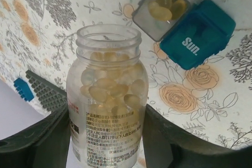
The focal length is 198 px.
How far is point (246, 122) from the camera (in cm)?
16.7
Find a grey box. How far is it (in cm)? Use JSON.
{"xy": [142, 16], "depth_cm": 13.5}
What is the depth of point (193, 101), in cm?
18.8
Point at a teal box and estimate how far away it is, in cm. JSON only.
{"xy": [197, 33], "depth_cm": 11.8}
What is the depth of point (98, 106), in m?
0.10
